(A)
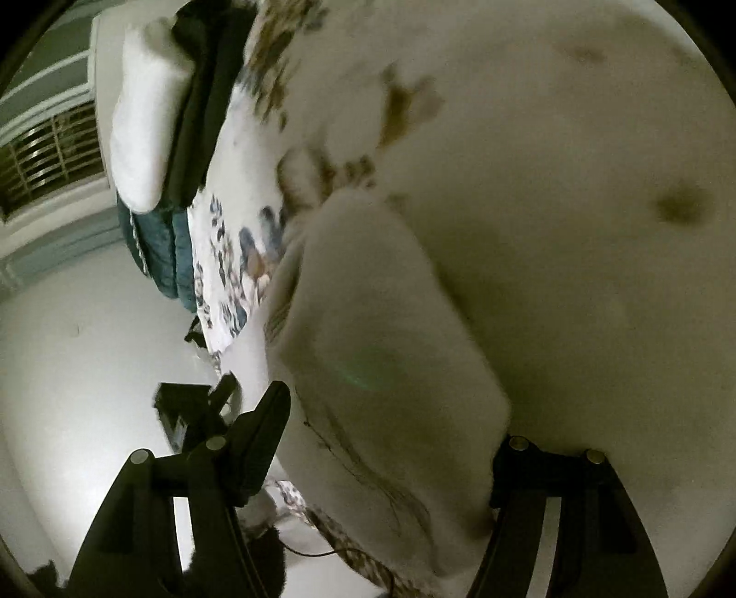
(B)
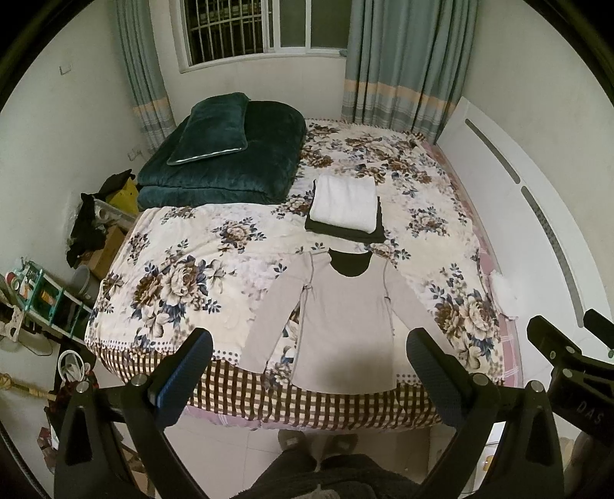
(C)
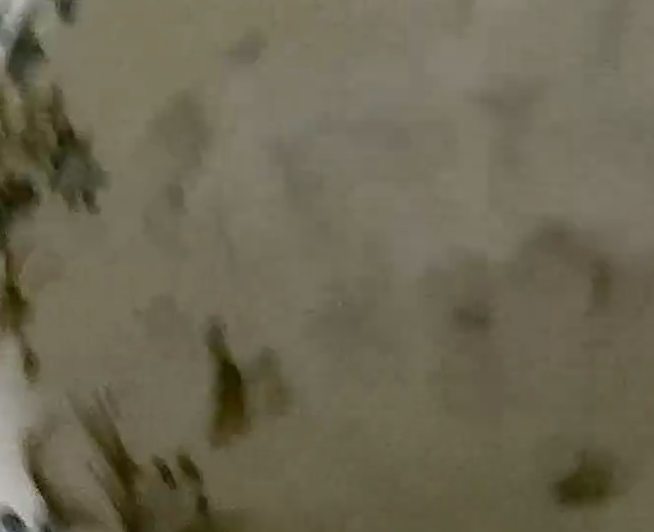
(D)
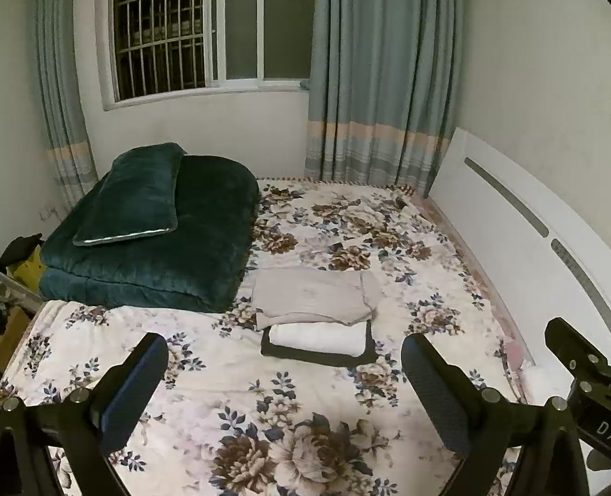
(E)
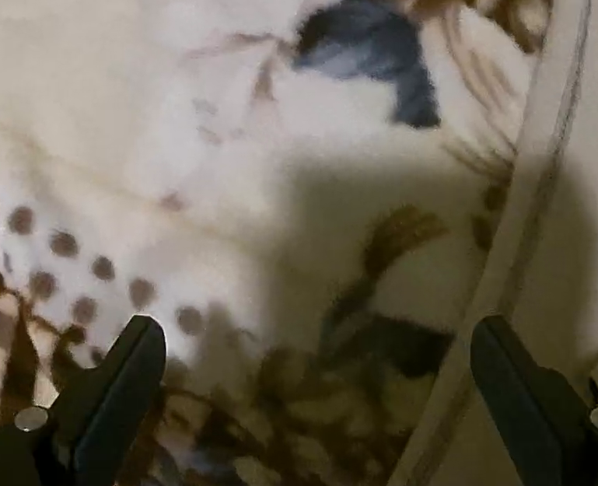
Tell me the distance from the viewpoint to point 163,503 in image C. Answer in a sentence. It's about 152 millimetres away.
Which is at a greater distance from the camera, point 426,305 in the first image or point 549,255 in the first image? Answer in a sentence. It would be point 426,305 in the first image.
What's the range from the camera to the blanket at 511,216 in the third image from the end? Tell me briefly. Somewhere near 113 millimetres.
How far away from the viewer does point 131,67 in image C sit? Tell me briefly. Around 172 millimetres.
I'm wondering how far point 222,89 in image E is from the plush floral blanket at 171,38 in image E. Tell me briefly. 32 millimetres
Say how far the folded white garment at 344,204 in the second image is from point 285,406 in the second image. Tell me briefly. Just about 703 millimetres.
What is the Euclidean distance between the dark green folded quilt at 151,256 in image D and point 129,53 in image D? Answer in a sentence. That's roughly 1609 millimetres.
